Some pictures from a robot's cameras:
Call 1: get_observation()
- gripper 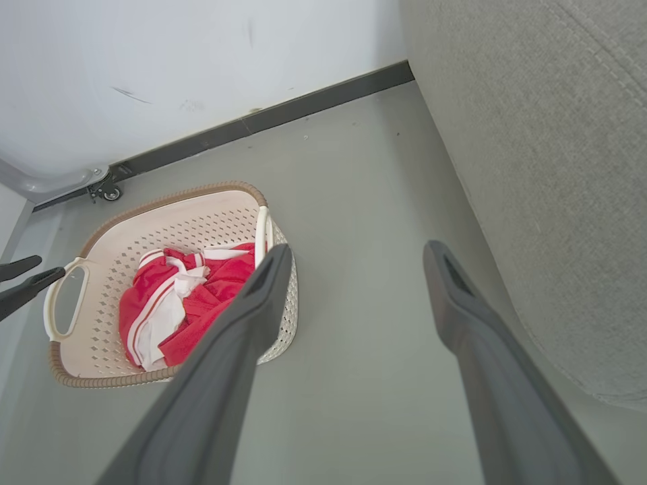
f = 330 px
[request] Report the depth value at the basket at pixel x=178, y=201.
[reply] approx. 46.0 centimetres
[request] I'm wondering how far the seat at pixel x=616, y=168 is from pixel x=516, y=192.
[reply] approx. 7.7 centimetres
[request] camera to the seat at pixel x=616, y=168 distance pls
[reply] approx. 14.3 centimetres
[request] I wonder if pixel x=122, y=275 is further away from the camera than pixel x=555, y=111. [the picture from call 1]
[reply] yep
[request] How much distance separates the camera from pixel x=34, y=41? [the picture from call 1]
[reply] approx. 50.4 centimetres
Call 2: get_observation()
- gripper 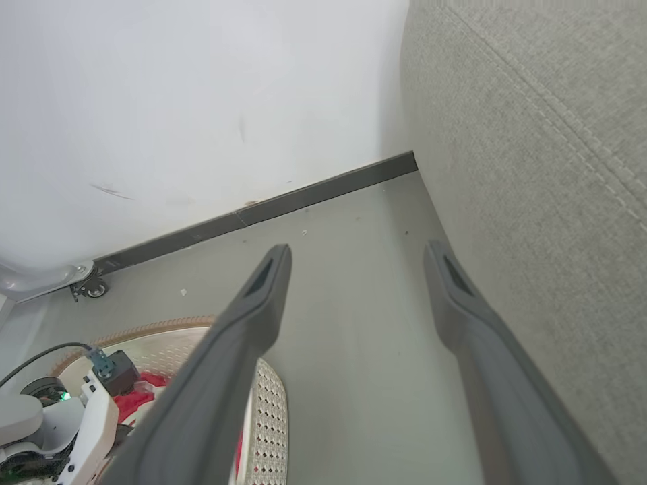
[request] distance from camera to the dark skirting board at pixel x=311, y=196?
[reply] approx. 61.5 centimetres
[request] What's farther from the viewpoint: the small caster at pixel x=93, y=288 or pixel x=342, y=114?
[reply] the small caster at pixel x=93, y=288
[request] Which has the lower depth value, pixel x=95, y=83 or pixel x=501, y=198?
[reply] pixel x=501, y=198
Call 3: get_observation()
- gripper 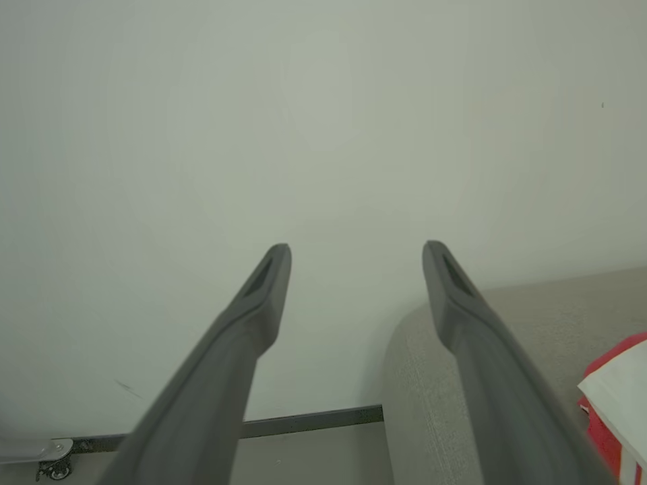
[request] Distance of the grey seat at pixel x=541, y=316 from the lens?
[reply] approx. 39.2 centimetres
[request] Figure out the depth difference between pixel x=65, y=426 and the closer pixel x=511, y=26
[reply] approx. 30.7 centimetres
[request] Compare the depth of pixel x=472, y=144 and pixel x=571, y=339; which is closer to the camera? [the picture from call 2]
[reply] pixel x=571, y=339
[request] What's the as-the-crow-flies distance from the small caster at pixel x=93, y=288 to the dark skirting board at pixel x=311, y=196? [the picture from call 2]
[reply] approx. 47.9 centimetres
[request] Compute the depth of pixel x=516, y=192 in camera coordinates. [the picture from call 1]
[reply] approx. 21.9 centimetres
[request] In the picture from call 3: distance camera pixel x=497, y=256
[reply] approx. 51.9 centimetres
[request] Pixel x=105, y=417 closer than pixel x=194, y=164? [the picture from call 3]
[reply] nope
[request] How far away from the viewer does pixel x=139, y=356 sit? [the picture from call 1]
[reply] approx. 46.3 centimetres
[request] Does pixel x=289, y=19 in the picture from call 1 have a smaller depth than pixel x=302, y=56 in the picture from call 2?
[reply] nope
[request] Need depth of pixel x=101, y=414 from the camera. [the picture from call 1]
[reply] approx. 51.6 centimetres
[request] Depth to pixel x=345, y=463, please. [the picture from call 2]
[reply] approx. 38.0 centimetres
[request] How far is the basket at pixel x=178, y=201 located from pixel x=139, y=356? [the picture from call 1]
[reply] approx. 21.9 centimetres
